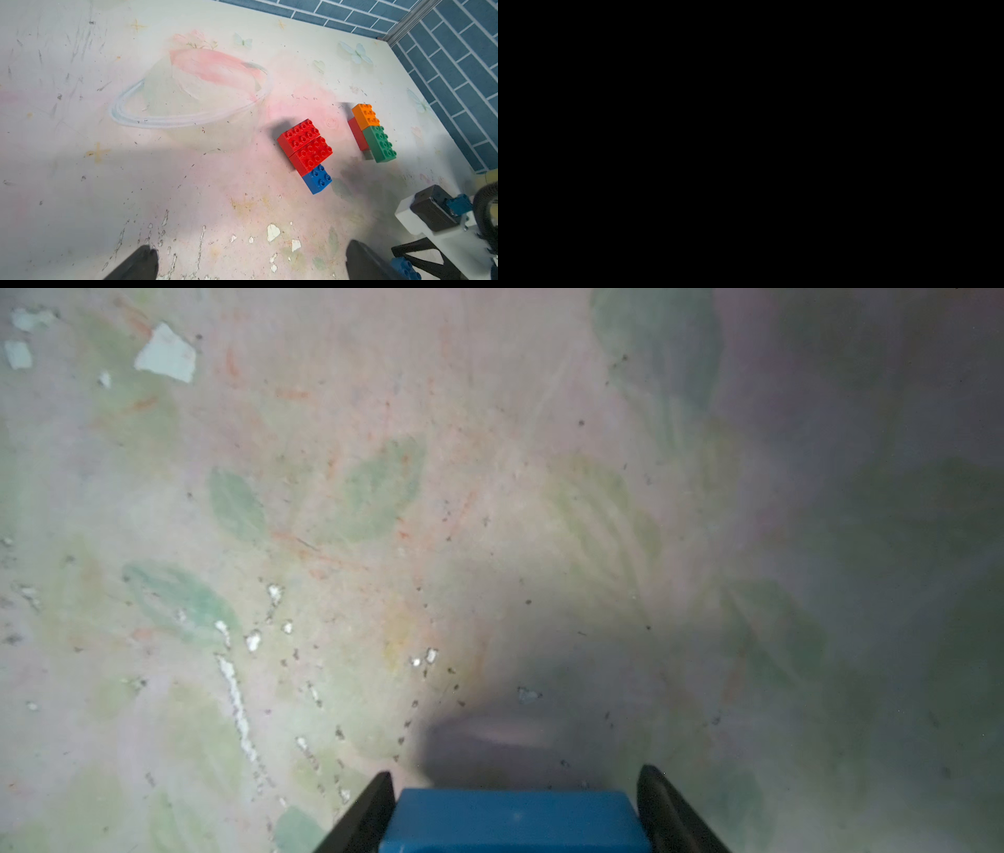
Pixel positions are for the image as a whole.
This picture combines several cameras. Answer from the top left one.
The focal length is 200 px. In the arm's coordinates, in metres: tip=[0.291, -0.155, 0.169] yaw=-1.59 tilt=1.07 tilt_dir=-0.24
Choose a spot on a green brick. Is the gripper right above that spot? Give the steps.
Green brick: at (379, 143)
Spot straight below the gripper: (197, 257)
Error right in the image ≈ 0.292 m
Error up in the image ≈ 0.166 m
Image right, in the arm's axes = (cos(yaw), sin(yaw)) = (cos(-1.59), sin(-1.59)) = (-0.019, -1.000)
Image up, in the arm's axes = (-sin(yaw), cos(yaw)) = (1.000, -0.019)
Move = error right × image right + error up × image up = 0.292 × (-0.019, -1.000) + 0.166 × (1.000, -0.019) = (0.160, -0.295) m
Goal = tip + move = (0.291, -0.155) + (0.160, -0.295) = (0.451, -0.450) m
Distance to move = √(0.160² + (-0.295)²) = 0.336 m
Lined up (within 0.02 m)? 0.336 ≥ 0.02, so no
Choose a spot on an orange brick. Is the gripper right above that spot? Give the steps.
Orange brick: at (365, 115)
Spot straight below the gripper: (197, 257)
Error right in the image ≈ 0.278 m
Error up in the image ≈ 0.216 m
Image right, in the arm's axes = (cos(yaw), sin(yaw)) = (cos(-1.59), sin(-1.59)) = (-0.019, -1.000)
Image up, in the arm's axes = (-sin(yaw), cos(yaw)) = (1.000, -0.019)
Move = error right × image right + error up × image up = 0.278 × (-0.019, -1.000) + 0.216 × (1.000, -0.019) = (0.211, -0.282) m
Goal = tip + move = (0.291, -0.155) + (0.211, -0.282) = (0.502, -0.437) m
Distance to move = √(0.211² + (-0.282)²) = 0.352 m
Lined up (within 0.02 m)? 0.352 ≥ 0.02, so no
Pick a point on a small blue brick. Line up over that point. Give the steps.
Small blue brick: at (317, 177)
Spot straight below the gripper: (197, 257)
Error right in the image ≈ 0.154 m
Error up in the image ≈ 0.093 m
Image right, in the arm's axes = (cos(yaw), sin(yaw)) = (cos(-1.59), sin(-1.59)) = (-0.019, -1.000)
Image up, in the arm's axes = (-sin(yaw), cos(yaw)) = (1.000, -0.019)
Move = error right × image right + error up × image up = 0.154 × (-0.019, -1.000) + 0.093 × (1.000, -0.019) = (0.090, -0.156) m
Goal = tip + move = (0.291, -0.155) + (0.090, -0.156) = (0.381, -0.311) m
Distance to move = √(0.090² + (-0.156)²) = 0.180 m
Lined up already (within 0.02 m)? 0.180 ≥ 0.02, so no
